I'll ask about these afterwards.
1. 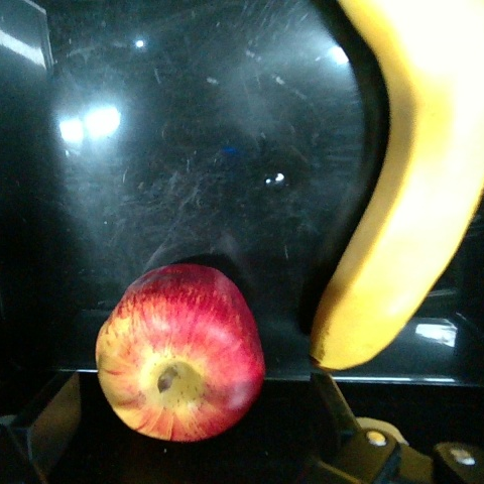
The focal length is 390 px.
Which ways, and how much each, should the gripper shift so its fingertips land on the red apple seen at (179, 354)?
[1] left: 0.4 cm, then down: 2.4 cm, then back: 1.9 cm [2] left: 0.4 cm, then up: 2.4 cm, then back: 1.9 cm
2
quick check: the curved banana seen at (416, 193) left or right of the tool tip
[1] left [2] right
2
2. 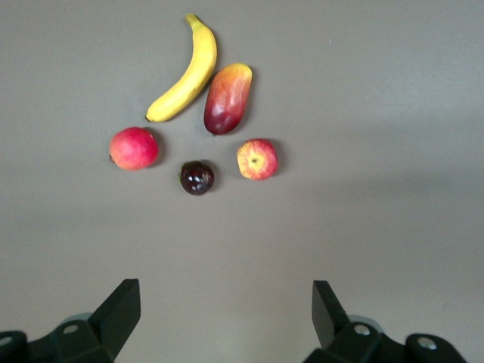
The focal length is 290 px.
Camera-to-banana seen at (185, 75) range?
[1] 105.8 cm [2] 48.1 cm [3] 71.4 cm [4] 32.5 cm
2
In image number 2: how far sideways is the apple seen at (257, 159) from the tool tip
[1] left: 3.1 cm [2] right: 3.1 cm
2
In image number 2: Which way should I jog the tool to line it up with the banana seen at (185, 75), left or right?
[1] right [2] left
2
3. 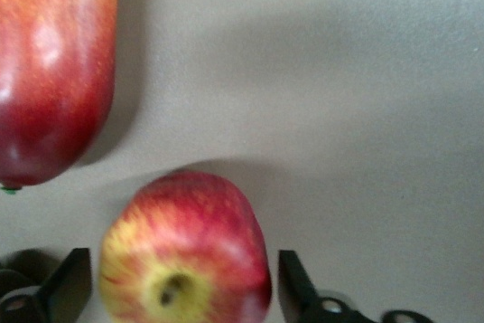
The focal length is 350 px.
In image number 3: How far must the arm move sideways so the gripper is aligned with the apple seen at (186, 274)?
Right: 0.4 cm.
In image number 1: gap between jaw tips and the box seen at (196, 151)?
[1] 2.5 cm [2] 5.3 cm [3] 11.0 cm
3
